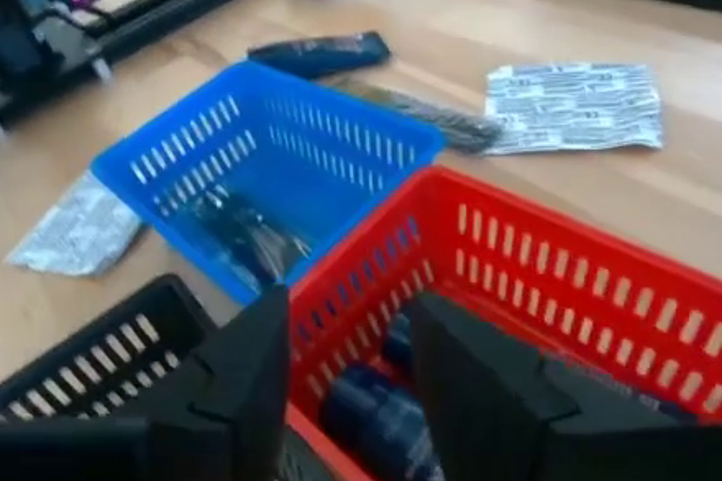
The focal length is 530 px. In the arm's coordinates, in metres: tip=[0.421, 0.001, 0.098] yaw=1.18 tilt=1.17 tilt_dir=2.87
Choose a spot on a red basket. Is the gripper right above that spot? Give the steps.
Red basket: at (686, 337)
Going straight down, the gripper lands at: (413, 465)
Offset right in the image: about 0.091 m
Offset up in the image: about 0.029 m
Image right, in the arm's axes = (cos(yaw), sin(yaw)) = (cos(1.18), sin(1.18)) = (0.381, 0.925)
Image up, in the arm's axes = (-sin(yaw), cos(yaw)) = (-0.925, 0.381)
Move = offset right * image right + offset up * image up = 0.091 * (0.381, 0.925) + 0.029 * (-0.925, 0.381) = (0.008, 0.095) m
Target = tip + move = (0.421, 0.001) + (0.008, 0.095) = (0.429, 0.096) m
Length of the move = sqrt(0.008^2 + 0.095^2) = 0.095 m
Lined up (within 0.02 m)? 0.095 >= 0.02, so no
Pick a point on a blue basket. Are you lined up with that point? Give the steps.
Blue basket: at (314, 151)
Going straight down, the gripper lands at: (413, 465)
Offset right in the image: about -0.033 m
Offset up in the image: about 0.181 m
Image right, in the arm's axes = (cos(yaw), sin(yaw)) = (cos(1.18), sin(1.18)) = (0.381, 0.925)
Image up, in the arm's axes = (-sin(yaw), cos(yaw)) = (-0.925, 0.381)
Move = offset right * image right + offset up * image up = -0.033 * (0.381, 0.925) + 0.181 * (-0.925, 0.381) = (-0.180, 0.038) m
Target = tip + move = (0.421, 0.001) + (-0.180, 0.038) = (0.241, 0.039) m
Length of the move = sqrt((-0.180)^2 + 0.038^2) = 0.184 m
Lined up (within 0.02 m)? 0.184 >= 0.02, so no
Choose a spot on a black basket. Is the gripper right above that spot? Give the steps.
Black basket: at (132, 345)
Going straight down, the gripper lands at: (413, 465)
Offset right in the image: about -0.106 m
Offset up in the image: about 0.054 m
Image right, in the arm's axes = (cos(yaw), sin(yaw)) = (cos(1.18), sin(1.18)) = (0.381, 0.925)
Image up, in the arm's axes = (-sin(yaw), cos(yaw)) = (-0.925, 0.381)
Move = offset right * image right + offset up * image up = -0.106 * (0.381, 0.925) + 0.054 * (-0.925, 0.381) = (-0.090, -0.077) m
Target = tip + move = (0.421, 0.001) + (-0.090, -0.077) = (0.331, -0.076) m
Length of the move = sqrt((-0.090)^2 + (-0.077)^2) = 0.118 m
Lined up (within 0.02 m)? 0.118 >= 0.02, so no
